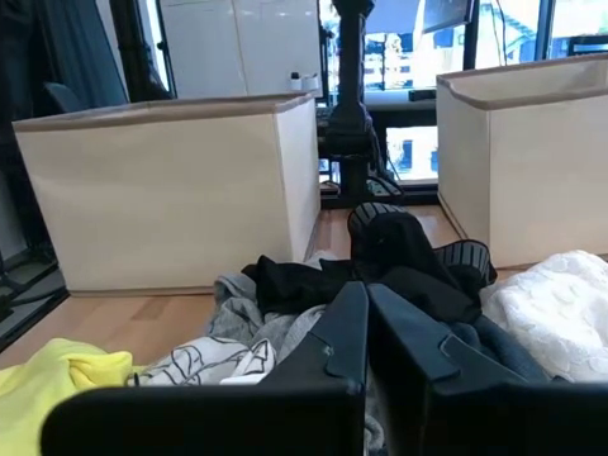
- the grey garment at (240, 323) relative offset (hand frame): 8.9 cm to the left, 14.0 cm down, 20.1 cm forward.
